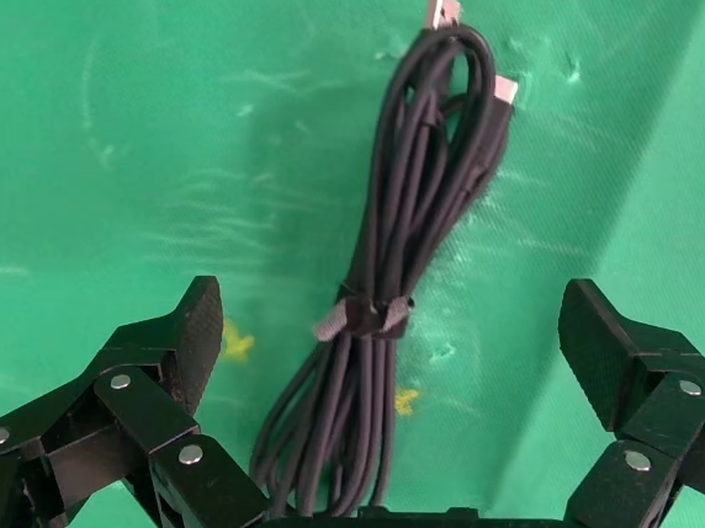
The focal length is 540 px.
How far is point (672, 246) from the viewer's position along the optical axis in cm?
19.2

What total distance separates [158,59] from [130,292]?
0.08 m

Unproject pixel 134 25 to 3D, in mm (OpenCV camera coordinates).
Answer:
(-71, -79, 176)

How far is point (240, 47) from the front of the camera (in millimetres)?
178

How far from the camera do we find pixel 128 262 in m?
0.19

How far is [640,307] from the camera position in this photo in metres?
0.20

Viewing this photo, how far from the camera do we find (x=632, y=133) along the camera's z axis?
0.18 metres

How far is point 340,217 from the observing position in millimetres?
189

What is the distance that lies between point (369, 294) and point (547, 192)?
0.245ft

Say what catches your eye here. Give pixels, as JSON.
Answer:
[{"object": "cable", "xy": [418, 195]}]

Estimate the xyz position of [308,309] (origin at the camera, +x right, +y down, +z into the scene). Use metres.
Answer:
(-0.016, 0.016, 0.195)

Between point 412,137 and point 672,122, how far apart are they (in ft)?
0.32

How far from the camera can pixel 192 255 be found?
191mm

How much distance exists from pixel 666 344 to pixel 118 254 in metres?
0.17

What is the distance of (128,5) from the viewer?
175 millimetres
